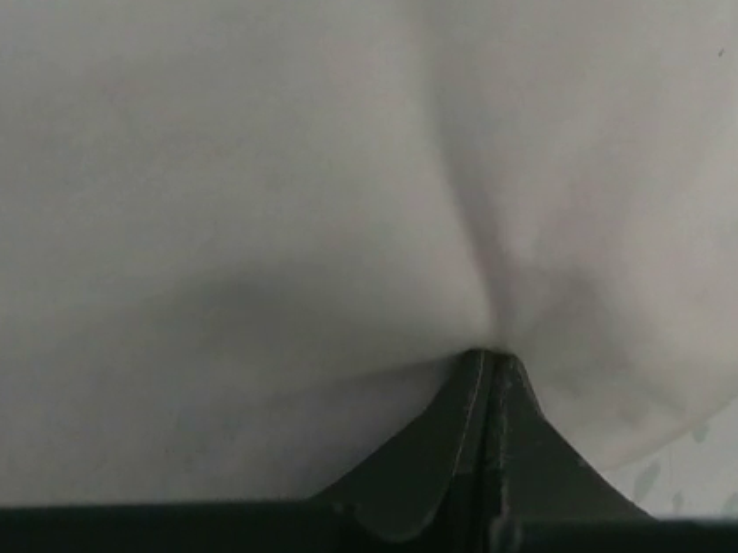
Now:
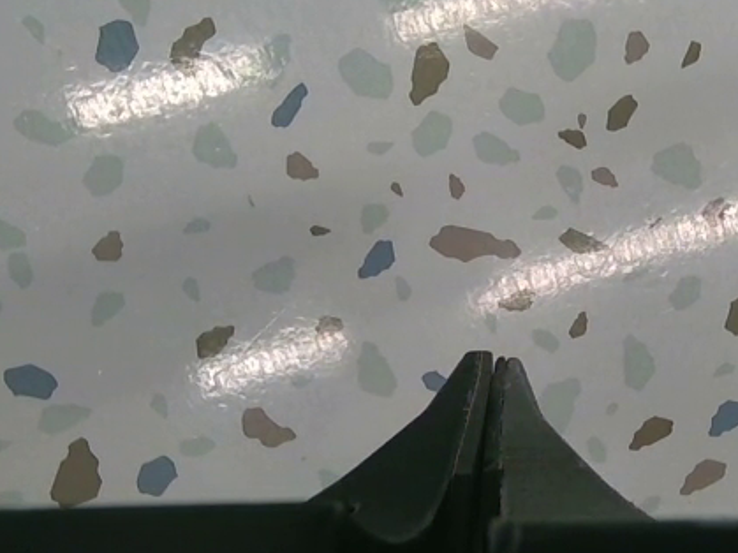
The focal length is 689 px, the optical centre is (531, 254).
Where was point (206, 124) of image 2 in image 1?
out of view
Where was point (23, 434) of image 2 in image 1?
out of view
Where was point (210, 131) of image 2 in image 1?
out of view
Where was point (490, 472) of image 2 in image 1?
on the gripper
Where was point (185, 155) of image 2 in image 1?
out of view
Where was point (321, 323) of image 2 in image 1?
out of view
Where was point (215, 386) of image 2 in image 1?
out of view
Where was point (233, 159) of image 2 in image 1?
out of view
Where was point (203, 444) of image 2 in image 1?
out of view
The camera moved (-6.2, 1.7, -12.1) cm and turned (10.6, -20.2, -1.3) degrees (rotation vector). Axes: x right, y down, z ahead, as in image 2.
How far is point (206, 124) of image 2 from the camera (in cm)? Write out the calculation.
In image 1: out of view, so can't triangulate
Estimated depth ≈ 21.9 cm
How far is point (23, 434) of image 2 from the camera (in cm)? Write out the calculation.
In image 1: out of view, so can't triangulate
Estimated depth ≈ 22.7 cm
